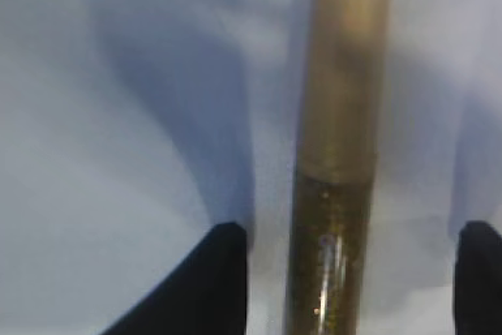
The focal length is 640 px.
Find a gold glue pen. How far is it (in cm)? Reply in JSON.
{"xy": [348, 18], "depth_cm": 9.8}
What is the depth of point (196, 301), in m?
0.09
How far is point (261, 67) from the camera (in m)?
0.11
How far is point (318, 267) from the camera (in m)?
0.11
